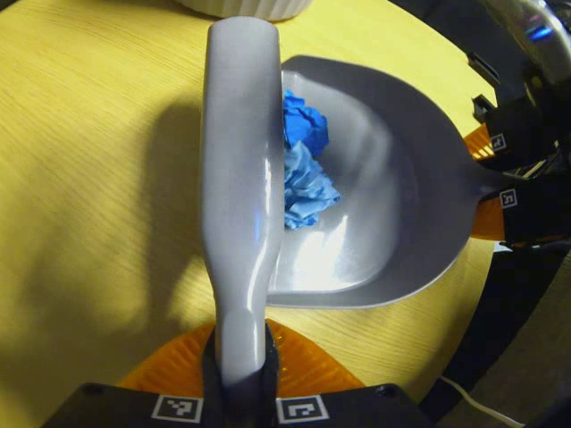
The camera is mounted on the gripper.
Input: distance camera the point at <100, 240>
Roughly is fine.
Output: Roughly 0.16 m.
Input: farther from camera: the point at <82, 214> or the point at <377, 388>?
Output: It's the point at <82, 214>.
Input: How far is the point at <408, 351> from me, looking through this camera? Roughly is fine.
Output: I'd estimate 0.22 m.
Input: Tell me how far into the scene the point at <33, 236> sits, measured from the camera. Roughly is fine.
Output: I'd say 0.14 m.
